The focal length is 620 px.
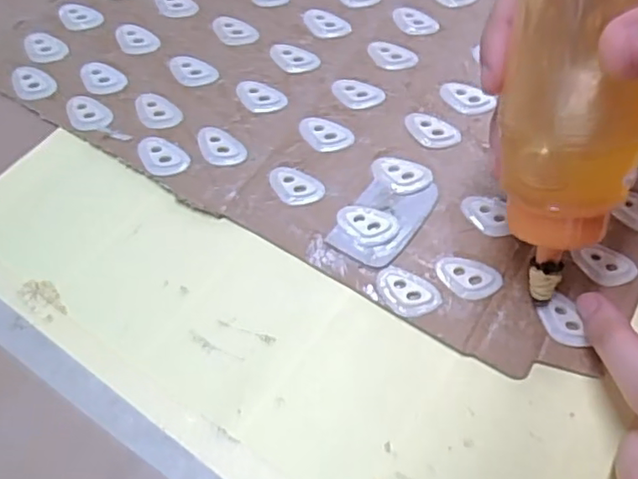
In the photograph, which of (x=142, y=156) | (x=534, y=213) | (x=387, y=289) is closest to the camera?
(x=534, y=213)

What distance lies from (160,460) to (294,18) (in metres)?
0.225

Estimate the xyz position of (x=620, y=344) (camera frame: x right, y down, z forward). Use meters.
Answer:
(0.105, 0.037, 0.216)

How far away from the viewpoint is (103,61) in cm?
31.0

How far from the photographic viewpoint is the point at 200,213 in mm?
270

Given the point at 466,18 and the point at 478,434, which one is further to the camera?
the point at 466,18

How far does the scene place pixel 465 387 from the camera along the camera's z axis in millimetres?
233

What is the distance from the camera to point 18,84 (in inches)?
11.95

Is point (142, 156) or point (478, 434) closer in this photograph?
point (478, 434)

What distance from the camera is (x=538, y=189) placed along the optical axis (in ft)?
0.679

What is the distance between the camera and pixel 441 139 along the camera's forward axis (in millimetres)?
283

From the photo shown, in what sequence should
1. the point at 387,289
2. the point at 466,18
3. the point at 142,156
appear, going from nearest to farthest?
the point at 387,289
the point at 142,156
the point at 466,18

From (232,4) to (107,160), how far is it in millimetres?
111

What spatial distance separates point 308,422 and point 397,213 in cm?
9.4

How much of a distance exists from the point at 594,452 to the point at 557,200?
0.092 meters

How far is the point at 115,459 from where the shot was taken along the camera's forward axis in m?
0.217

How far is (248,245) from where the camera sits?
261mm

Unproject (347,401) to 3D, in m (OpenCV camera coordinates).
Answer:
(0.011, 0.060, 0.230)

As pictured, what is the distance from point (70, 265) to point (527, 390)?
7.43 inches

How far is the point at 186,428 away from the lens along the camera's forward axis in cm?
22.2

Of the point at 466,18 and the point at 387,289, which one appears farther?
the point at 466,18

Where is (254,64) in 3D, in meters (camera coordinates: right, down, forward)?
(-0.032, -0.086, 0.309)

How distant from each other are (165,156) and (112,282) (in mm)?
62
